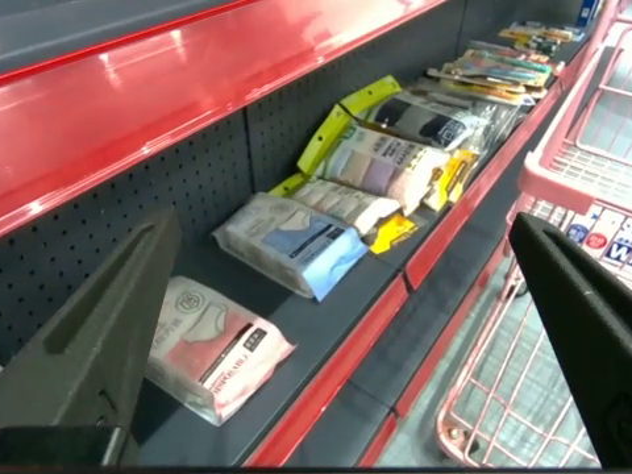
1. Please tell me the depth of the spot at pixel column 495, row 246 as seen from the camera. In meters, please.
~1.234m.
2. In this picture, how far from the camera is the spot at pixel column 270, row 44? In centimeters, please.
~19.7cm.
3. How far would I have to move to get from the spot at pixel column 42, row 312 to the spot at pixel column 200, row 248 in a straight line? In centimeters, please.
~22.5cm.
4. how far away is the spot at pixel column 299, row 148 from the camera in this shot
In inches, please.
~32.8in.
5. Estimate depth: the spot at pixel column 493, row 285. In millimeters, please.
~1271mm.
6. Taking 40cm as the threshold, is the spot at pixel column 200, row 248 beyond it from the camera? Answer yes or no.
Yes.
